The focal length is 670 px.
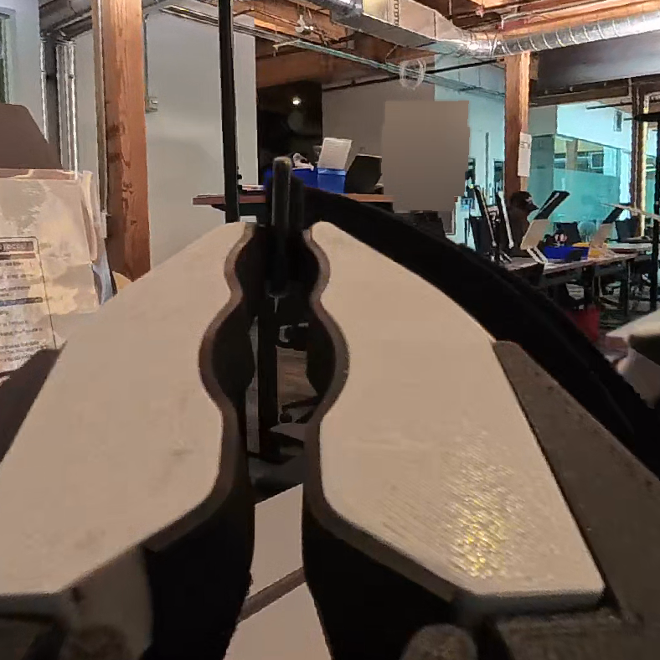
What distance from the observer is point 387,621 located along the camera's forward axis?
7.3cm

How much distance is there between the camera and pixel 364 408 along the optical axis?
86 mm

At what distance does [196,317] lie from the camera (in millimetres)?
99

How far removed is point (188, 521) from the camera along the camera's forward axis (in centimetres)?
7.1
